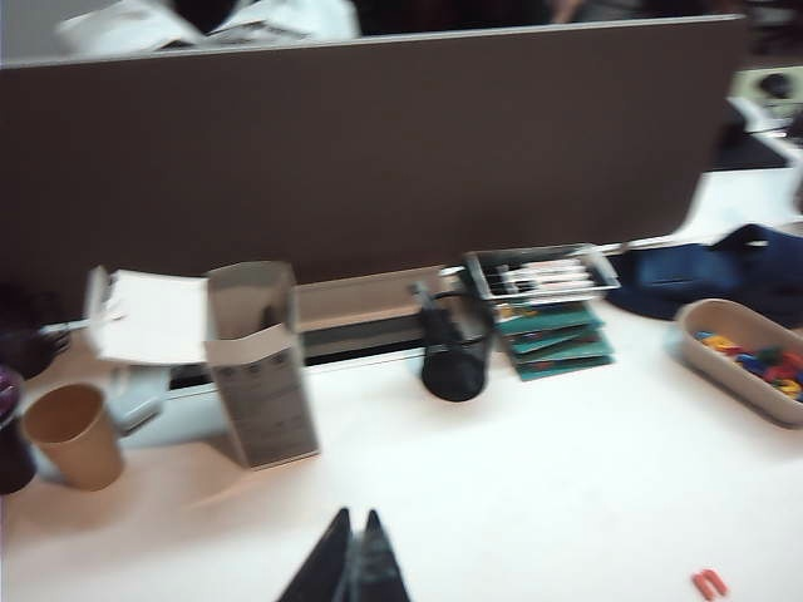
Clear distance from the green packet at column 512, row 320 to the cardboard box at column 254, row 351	253 mm
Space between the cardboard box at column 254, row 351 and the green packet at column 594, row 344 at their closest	261 mm
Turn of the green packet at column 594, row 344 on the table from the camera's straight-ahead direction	80°
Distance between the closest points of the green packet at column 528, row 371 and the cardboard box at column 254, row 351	260 mm
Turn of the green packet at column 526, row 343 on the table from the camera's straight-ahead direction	77°
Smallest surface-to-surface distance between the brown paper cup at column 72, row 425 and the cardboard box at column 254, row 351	111 mm
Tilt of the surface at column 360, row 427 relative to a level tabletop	0°
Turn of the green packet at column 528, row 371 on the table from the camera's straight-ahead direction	83°
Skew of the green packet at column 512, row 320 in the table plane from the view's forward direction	83°
